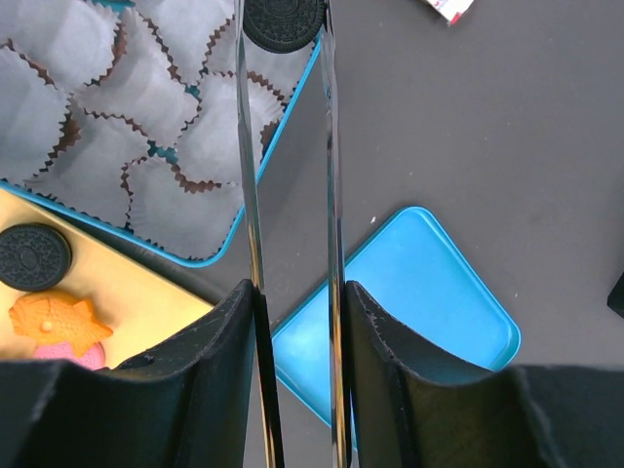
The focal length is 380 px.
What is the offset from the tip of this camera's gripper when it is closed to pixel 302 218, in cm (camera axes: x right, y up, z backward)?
(-0.4, 3.5, -15.8)

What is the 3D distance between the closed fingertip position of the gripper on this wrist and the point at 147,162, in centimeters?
16.3

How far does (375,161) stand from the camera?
1.042ft

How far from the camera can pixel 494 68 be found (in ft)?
1.103

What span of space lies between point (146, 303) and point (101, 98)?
14.3cm

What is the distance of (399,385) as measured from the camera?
6.4cm

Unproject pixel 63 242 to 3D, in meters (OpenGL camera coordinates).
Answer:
(-0.167, -0.003, -0.254)

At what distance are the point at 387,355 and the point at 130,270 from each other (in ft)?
0.806

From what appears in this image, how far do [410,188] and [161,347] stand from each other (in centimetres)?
27.9

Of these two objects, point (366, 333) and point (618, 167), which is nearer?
point (366, 333)

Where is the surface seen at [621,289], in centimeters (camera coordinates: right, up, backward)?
(32.5, -5.4, -39.7)

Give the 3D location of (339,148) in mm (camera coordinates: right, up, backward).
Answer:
(22, 71, -308)

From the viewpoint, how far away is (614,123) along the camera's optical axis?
0.377m

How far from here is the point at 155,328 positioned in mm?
285

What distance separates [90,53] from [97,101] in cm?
4.6

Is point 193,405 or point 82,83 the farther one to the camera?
point 82,83

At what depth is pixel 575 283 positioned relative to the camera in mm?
387

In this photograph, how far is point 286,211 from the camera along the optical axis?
0.995 ft

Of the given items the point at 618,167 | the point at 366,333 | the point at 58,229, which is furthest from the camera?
the point at 618,167

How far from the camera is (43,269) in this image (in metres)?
0.250

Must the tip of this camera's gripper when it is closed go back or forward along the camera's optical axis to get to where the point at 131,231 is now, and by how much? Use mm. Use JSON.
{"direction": "forward", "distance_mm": 104}

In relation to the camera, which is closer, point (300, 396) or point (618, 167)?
point (300, 396)

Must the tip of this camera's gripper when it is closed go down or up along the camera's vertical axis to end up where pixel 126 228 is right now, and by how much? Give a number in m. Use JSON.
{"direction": "up", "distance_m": 0.026}

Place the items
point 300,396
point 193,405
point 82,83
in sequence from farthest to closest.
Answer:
point 300,396 > point 82,83 > point 193,405

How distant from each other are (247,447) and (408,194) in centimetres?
25.2

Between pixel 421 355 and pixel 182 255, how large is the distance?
0.209m

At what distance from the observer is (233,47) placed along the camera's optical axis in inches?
10.10
